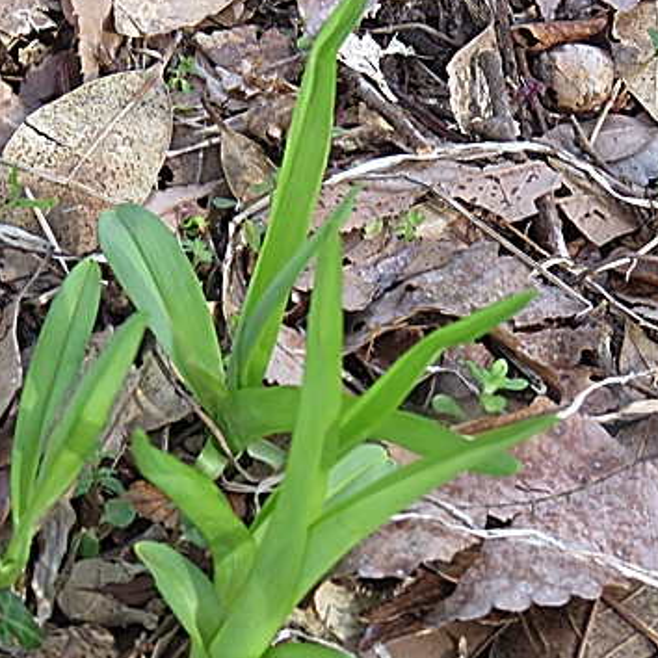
- how long is the small green weed sprout located at (58, 426)
Tell me briefly.
- It comes to about 10.0 cm.
- how far away is the small green weed sprout located at (58, 426) from the camera in this shot
Tell me briefly.
- Maybe 42.2 cm.
